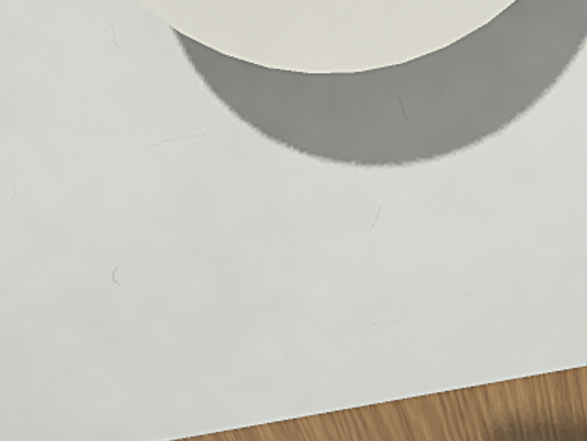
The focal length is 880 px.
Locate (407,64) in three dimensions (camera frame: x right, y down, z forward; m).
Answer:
(0.031, -0.042, 0.239)

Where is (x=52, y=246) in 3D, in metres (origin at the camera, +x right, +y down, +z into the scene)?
(-0.074, 0.008, 0.274)

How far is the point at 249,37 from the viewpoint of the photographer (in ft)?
0.610

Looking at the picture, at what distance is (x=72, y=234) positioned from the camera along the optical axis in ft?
0.889

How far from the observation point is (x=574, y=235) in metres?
0.266

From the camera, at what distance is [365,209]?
0.263m

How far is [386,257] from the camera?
0.272 m

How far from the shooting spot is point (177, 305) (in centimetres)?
28.5

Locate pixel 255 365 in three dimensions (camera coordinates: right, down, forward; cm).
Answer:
(-1.3, 5.0, 29.8)

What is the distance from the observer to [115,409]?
310mm

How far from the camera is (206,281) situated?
27.9cm

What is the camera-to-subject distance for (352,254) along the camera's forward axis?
272 mm
